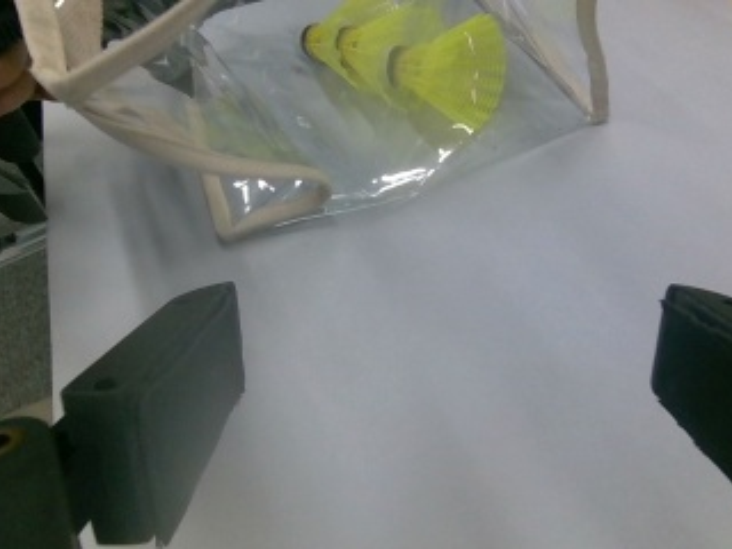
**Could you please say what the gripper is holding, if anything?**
The gripper isn't holding anything, as there is nothing between its open fingers but the bare surface beyond.

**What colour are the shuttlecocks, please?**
The shuttlecocks are bright yellow.

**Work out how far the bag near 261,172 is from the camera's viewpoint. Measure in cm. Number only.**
23.0

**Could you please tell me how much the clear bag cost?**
I'm sorry, but I can't tell the bag's price from the photo.

